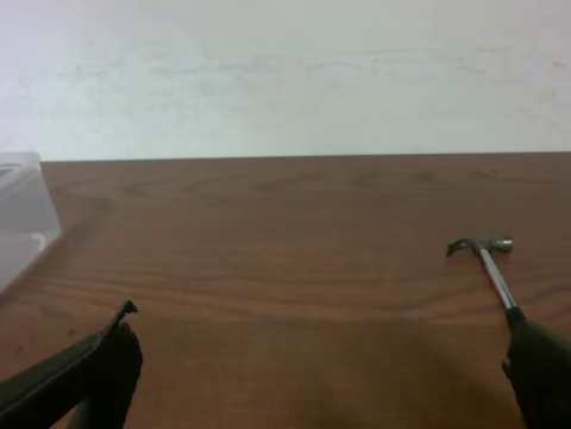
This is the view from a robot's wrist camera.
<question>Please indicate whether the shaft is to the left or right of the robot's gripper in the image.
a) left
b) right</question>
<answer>b</answer>
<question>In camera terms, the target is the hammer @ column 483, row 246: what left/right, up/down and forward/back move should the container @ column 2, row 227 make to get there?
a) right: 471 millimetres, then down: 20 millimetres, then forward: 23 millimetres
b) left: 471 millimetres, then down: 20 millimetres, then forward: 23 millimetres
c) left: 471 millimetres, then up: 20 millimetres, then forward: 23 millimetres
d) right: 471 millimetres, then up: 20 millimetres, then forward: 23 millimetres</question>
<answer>a</answer>
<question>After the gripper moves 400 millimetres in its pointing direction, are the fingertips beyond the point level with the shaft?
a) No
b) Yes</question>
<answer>b</answer>
